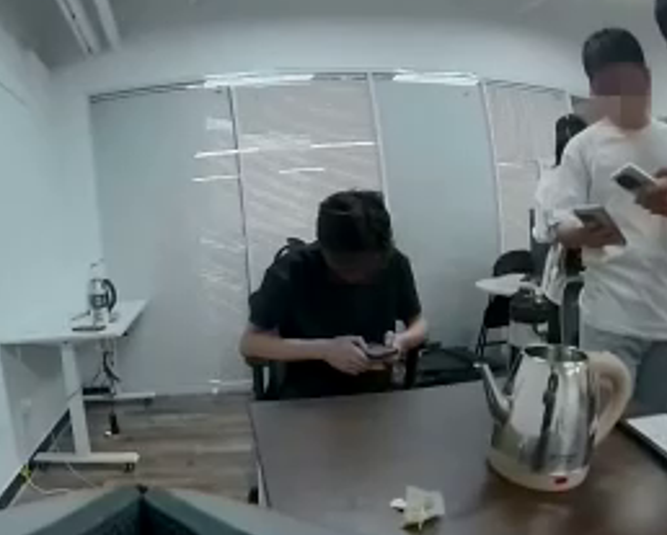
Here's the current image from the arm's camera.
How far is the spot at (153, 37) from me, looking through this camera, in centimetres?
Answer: 260.8
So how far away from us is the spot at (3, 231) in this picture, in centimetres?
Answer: 142.9
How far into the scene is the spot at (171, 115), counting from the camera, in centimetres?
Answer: 269.1
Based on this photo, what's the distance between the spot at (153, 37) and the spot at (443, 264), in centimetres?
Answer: 290.9
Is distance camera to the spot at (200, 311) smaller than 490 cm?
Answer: yep
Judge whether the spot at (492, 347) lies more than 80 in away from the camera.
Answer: yep
